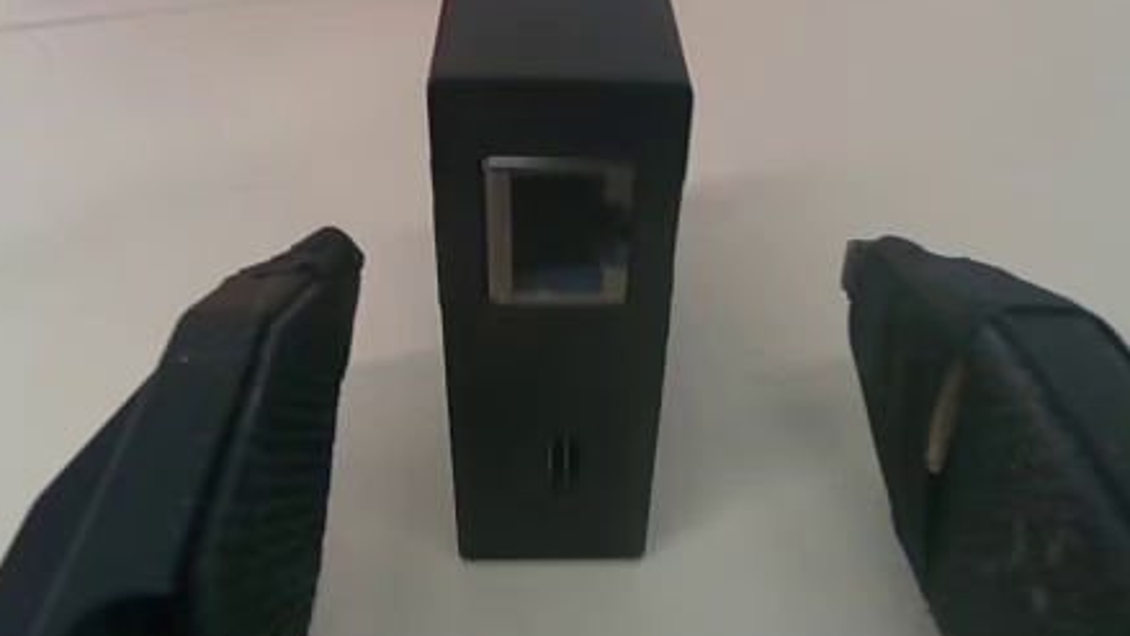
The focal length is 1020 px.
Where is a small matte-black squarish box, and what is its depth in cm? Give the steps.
Position in the image: (559, 217)
Opposite edges: (436, 213), (678, 213)
Apparent size = 678 - 436 = 242 px
Physical size ≈ 2.0 cm
Distance from the camera = focal length · physical size / apparent size = 1020 · 2.0 / 242 = 8.4 cm
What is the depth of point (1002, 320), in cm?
7.3
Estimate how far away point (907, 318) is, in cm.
8.5
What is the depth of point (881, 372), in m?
0.090
